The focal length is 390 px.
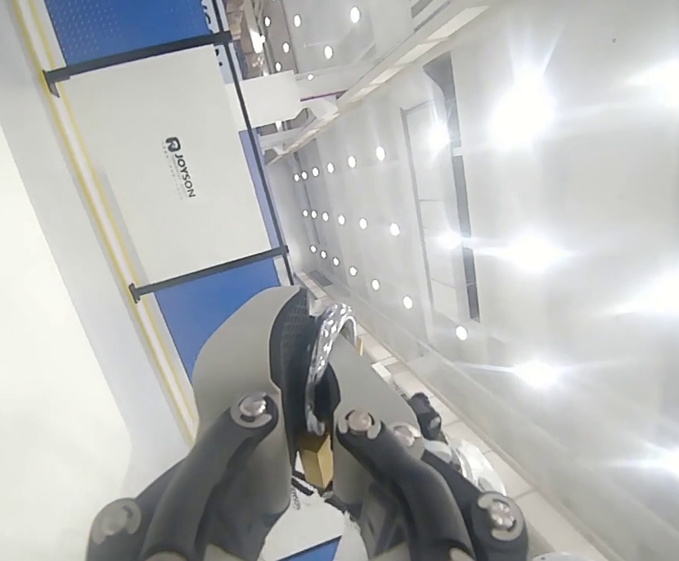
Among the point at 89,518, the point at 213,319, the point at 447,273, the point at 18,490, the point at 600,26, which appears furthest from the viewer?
the point at 447,273

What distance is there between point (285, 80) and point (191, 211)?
4.227 meters

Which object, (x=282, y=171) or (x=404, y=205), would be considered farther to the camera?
(x=282, y=171)

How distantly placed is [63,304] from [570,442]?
584.5 cm

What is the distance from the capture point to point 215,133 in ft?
9.145

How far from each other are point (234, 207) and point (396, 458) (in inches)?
118.23

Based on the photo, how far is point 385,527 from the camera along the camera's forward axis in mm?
78

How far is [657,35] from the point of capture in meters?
3.200

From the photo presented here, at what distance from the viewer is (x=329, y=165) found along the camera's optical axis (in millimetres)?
7904

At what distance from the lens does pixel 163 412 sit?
2843mm

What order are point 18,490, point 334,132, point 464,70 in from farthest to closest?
point 334,132 > point 464,70 > point 18,490

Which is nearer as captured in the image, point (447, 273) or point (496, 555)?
point (496, 555)

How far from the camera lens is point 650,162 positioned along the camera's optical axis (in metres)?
3.464

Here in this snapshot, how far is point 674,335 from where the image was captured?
11.629 ft

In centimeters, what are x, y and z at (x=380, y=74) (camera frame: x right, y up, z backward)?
(58.8, 294.6, -592.7)

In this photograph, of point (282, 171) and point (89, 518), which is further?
point (282, 171)

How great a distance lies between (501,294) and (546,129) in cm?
204.2

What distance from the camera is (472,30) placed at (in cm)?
480.8

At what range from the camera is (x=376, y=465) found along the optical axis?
0.079 m

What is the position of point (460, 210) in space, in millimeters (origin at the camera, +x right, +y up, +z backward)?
(1692, 960, -5650)

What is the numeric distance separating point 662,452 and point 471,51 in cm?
491.9

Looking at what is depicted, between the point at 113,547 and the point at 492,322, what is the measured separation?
5985mm

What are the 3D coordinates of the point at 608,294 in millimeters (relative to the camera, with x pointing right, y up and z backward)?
(2753, -140, -4037)
